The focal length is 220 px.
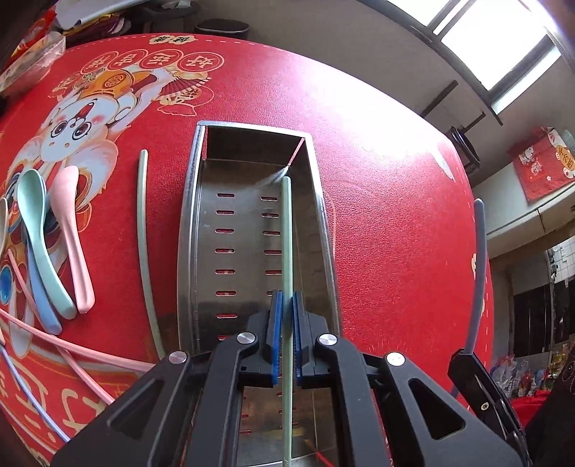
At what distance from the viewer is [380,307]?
0.19 metres

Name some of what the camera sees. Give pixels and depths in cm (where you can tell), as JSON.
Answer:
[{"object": "steel slotted utensil tray", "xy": [191, 230], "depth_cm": 11.9}, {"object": "clear bag", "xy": [28, 65]}, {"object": "pale green chopstick", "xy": [285, 233], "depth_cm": 13.5}]

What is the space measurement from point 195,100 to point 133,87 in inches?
4.08

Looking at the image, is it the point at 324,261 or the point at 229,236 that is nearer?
the point at 324,261

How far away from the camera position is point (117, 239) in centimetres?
13.5

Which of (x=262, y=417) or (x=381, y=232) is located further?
(x=381, y=232)

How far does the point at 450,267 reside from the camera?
0.25m

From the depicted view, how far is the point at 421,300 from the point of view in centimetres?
20.8

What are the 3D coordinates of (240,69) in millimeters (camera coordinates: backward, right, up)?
(-251, -67, 250)

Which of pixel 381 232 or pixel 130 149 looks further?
pixel 381 232

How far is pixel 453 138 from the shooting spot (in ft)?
2.64

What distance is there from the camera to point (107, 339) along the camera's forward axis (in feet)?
0.36

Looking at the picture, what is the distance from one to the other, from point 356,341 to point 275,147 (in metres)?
0.18

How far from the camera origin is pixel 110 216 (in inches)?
5.43

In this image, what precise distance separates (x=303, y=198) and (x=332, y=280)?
71mm

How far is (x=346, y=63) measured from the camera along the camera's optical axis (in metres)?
0.83

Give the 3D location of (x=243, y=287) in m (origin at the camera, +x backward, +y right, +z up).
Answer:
(-0.155, -0.031, -0.035)

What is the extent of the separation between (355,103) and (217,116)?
234mm
